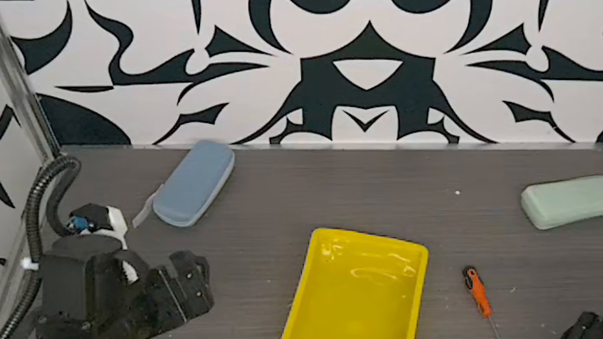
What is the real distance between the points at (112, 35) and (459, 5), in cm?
56.9
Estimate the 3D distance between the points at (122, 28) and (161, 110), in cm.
17.6
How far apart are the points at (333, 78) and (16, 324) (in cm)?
75.4
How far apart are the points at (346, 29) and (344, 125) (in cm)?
20.0
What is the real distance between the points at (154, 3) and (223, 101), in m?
0.219
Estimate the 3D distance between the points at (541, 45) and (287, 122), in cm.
46.9
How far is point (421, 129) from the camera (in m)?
1.256
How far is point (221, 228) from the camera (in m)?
1.140
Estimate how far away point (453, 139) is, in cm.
127.4
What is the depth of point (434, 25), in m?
1.092
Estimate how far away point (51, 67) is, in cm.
114.8
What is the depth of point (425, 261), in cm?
98.8
